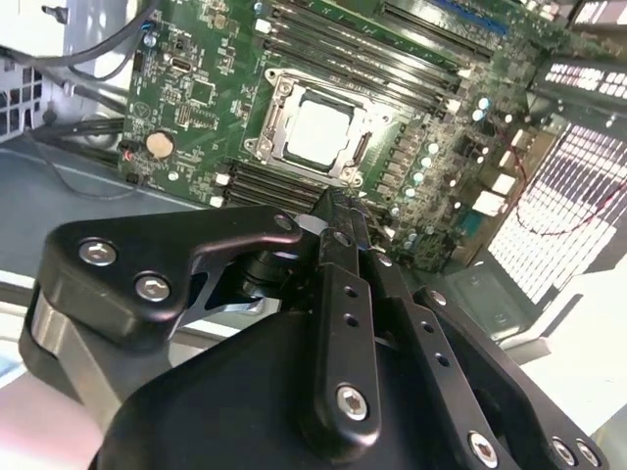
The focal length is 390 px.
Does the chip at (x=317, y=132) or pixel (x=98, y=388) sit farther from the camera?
The chip at (x=317, y=132) sits farther back.

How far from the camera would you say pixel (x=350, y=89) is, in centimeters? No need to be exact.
About 29 centimeters from the camera.

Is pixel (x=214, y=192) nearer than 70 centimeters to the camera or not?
Yes.

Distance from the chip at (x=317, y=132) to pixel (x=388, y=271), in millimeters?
It comes to 203 millimeters.

